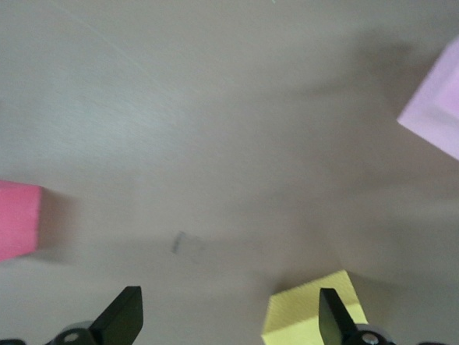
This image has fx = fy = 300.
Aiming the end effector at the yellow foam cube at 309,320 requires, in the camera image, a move down.
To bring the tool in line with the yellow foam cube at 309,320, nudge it right.
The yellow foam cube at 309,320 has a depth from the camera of 17 centimeters.
